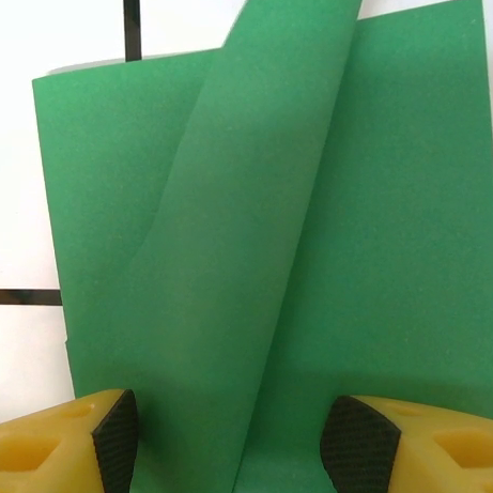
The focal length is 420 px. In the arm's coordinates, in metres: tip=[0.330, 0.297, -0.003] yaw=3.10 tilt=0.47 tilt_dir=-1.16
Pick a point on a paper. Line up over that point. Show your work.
Paper: pixel (395, 228)
Going straight down, the gripper lands at: (243, 409)
Gap right in the picture ≈ 0.030 m
Gap up in the picture ≈ 0.039 m
Picture right, in the arm's axes = (cos(yaw), sin(yaw)) = (cos(3.10), sin(3.10)) = (-0.999, 0.042)
Picture up, in the arm's axes = (-sin(yaw), cos(yaw)) = (-0.042, -0.999)
Move = gap right × picture right + gap up × picture up = 0.030 × (-0.999, 0.042) + 0.039 × (-0.042, -0.999) = (-0.032, -0.038) m
Goal = tip + move = (0.330, 0.297) + (-0.032, -0.038) = (0.298, 0.259) m
Distance to move = √((-0.032)² + (-0.038)²) = 0.050 m
Lined up to begin with (within 0.02 m)? 0.050 ≥ 0.02, so no
